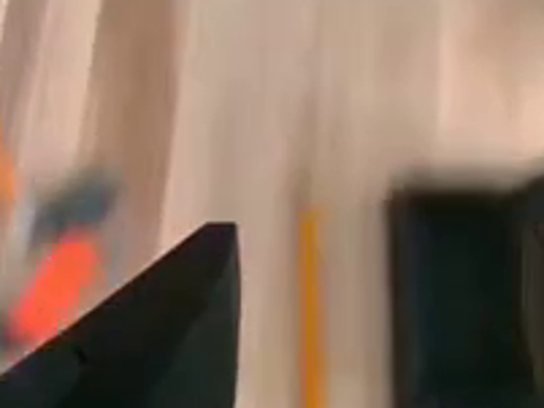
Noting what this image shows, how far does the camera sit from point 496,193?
44.1cm

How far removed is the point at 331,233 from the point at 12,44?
179mm

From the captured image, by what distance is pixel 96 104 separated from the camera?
1.387 ft

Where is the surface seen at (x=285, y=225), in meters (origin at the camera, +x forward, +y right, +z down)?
(0.428, 0.007, 0.009)

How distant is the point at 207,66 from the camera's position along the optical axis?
0.434 m

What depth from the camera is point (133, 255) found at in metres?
0.415

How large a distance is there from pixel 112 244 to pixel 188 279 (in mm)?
333

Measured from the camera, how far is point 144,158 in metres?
0.423

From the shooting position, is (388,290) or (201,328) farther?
(388,290)

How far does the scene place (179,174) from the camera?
0.424m

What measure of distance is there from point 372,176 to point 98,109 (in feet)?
0.451

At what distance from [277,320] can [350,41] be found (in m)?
0.145

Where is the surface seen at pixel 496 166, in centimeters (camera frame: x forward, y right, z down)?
(44.9, 11.6, -2.0)

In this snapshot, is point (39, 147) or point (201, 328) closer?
point (201, 328)

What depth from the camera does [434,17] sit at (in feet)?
1.501

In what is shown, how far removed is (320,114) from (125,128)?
96 mm

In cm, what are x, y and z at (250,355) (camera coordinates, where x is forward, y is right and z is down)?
(41.6, -0.9, 6.8)

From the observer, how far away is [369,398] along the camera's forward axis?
1.382 ft

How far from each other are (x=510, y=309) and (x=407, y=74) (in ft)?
0.421

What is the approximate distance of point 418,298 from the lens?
1.373 ft
